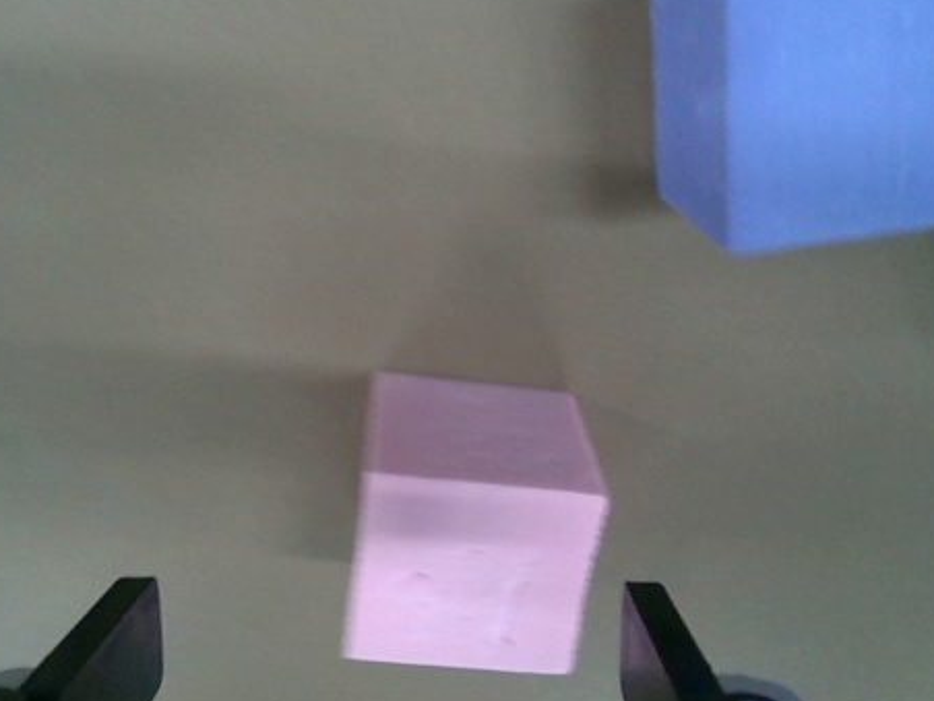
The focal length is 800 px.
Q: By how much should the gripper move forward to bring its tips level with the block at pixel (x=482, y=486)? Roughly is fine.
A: 3 centimetres
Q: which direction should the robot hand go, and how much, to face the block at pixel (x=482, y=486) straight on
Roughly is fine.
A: right by 2 centimetres, up by 2 centimetres
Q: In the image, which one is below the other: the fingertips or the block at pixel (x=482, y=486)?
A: the fingertips
